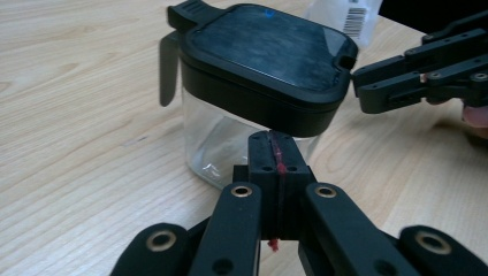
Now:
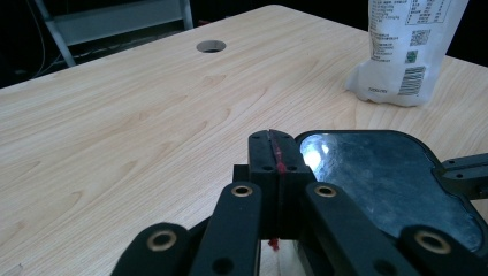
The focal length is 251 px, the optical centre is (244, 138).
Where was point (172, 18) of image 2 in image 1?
out of view
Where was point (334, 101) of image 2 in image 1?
hidden
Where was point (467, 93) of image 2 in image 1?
[400, 46]
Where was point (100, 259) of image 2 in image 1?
[29, 136]
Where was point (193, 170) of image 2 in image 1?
[140, 75]
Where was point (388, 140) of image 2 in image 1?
moved
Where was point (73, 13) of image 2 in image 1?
out of view
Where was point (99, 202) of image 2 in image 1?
[31, 93]
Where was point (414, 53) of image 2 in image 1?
out of view
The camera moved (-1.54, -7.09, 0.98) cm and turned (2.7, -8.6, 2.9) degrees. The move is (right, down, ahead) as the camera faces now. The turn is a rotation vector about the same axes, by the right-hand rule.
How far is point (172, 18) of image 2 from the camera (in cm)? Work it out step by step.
Same point in image 1: out of view, so can't triangulate
Depth by eye ≈ 154.0 cm
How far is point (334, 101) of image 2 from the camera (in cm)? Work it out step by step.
Same point in image 1: hidden, so can't triangulate
Depth by eye ≈ 30.4 cm
